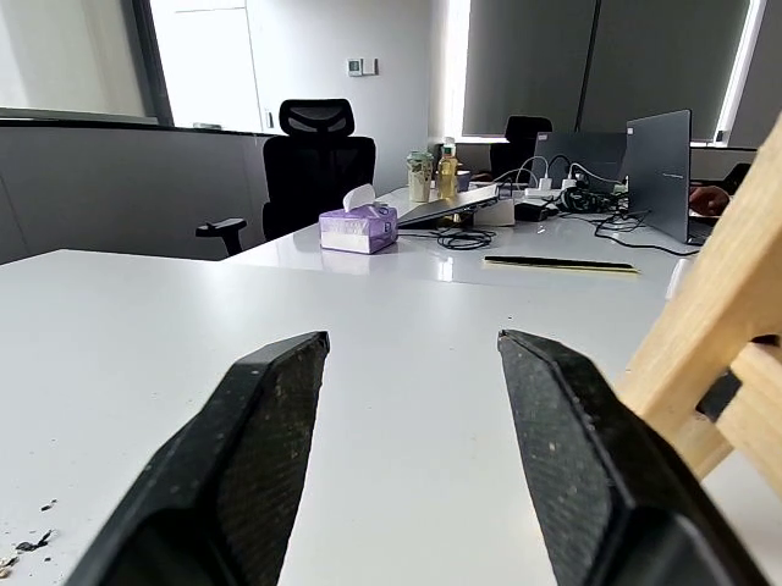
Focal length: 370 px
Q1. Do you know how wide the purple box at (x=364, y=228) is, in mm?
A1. roughly 72 mm

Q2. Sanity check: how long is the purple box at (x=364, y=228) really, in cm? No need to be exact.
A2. It's 13 cm long.

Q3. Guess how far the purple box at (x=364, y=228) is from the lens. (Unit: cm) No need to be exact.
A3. Approximately 59 cm.

